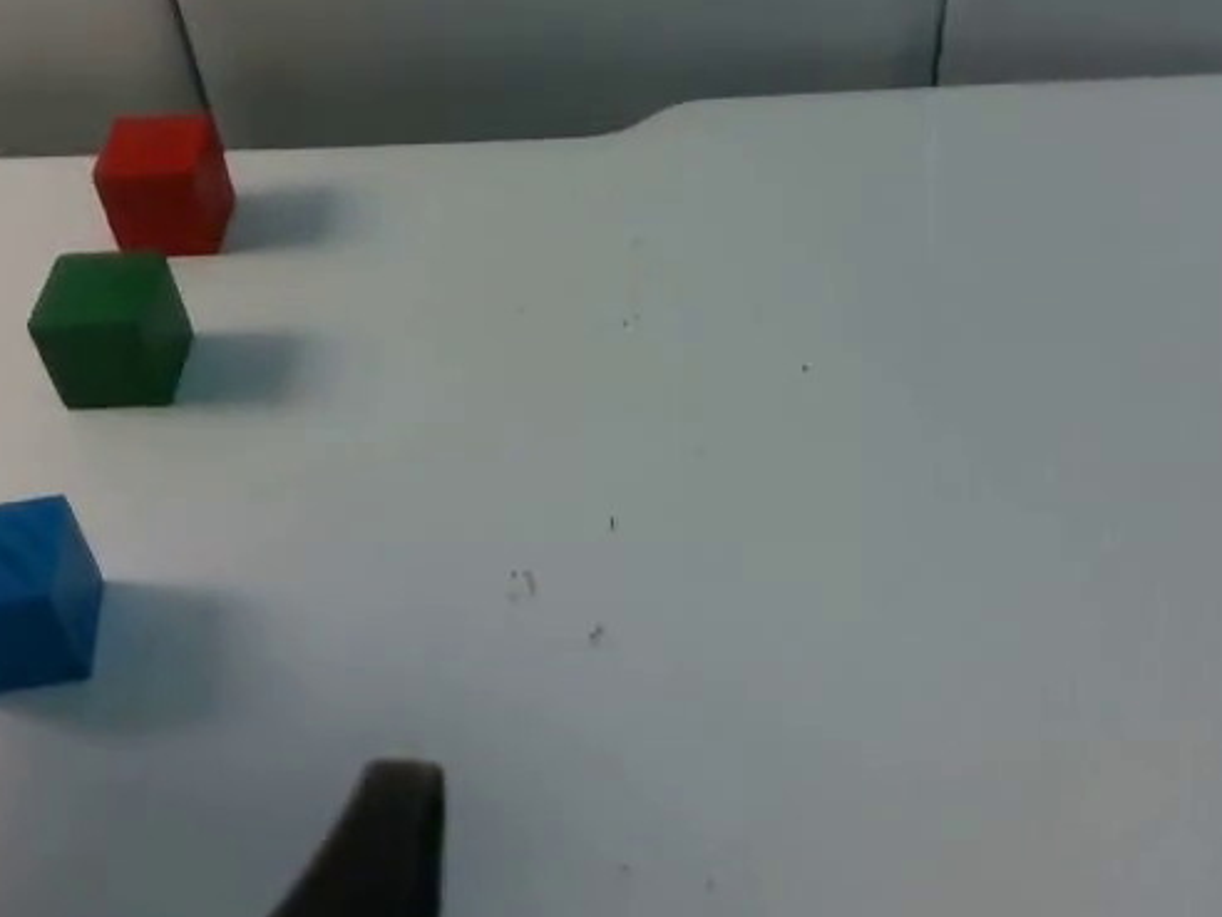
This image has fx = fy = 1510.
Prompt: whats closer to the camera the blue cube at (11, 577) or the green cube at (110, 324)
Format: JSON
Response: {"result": "blue cube"}

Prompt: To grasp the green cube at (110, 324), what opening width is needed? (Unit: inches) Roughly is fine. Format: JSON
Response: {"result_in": 3}

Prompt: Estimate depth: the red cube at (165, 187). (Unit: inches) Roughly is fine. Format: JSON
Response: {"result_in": 29}

